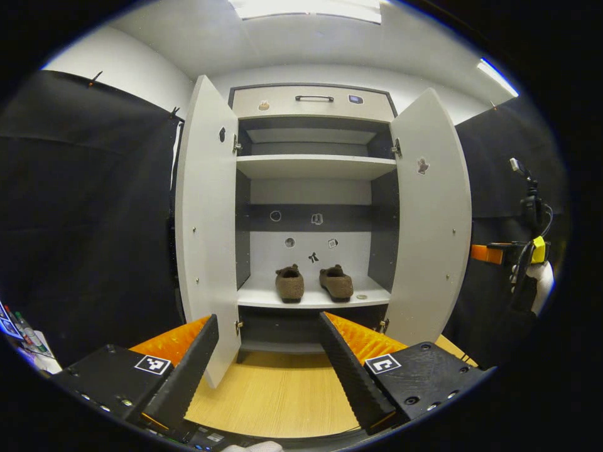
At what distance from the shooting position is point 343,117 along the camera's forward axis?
0.486 metres

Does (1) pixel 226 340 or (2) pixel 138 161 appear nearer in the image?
(1) pixel 226 340

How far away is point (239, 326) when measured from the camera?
0.510 m

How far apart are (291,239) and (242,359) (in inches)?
22.11

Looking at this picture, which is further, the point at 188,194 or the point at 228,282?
the point at 228,282

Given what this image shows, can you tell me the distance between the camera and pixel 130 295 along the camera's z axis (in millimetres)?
641

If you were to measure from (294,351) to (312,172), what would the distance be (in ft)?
2.170

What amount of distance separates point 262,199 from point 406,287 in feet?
1.978

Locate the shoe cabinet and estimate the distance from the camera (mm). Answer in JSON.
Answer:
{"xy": [311, 100], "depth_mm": 474}

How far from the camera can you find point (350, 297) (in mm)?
550

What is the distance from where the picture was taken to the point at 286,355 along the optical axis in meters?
0.611

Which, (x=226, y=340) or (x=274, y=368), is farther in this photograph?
(x=274, y=368)

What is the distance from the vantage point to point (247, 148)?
0.637 metres

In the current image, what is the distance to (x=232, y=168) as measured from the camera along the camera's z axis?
46.7 cm

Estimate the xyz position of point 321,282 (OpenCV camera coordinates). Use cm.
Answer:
(7.0, 20.7, 62.3)

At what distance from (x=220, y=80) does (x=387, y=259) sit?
5.747 feet

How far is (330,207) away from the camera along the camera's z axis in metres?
0.775

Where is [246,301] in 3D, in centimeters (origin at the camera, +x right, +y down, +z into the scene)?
(-15.0, 24.6, 51.8)
